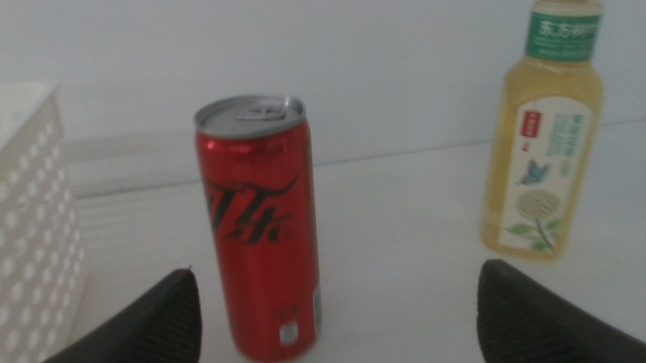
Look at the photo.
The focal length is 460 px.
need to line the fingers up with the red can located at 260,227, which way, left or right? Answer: left
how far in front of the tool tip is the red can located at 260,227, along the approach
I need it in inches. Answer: 3.6 inches
